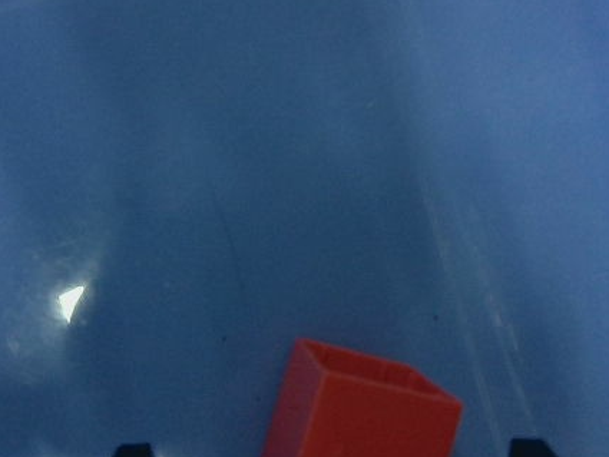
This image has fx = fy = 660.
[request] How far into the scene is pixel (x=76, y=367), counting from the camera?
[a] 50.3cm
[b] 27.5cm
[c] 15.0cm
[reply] [c] 15.0cm
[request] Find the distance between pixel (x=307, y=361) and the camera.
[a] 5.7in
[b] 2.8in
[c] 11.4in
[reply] [a] 5.7in
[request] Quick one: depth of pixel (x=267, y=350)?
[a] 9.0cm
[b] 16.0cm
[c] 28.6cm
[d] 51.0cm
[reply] [b] 16.0cm
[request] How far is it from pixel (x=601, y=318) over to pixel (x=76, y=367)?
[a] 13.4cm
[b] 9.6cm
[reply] [a] 13.4cm
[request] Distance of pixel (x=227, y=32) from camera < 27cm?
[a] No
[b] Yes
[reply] [b] Yes
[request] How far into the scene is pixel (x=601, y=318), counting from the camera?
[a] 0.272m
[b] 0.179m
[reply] [b] 0.179m
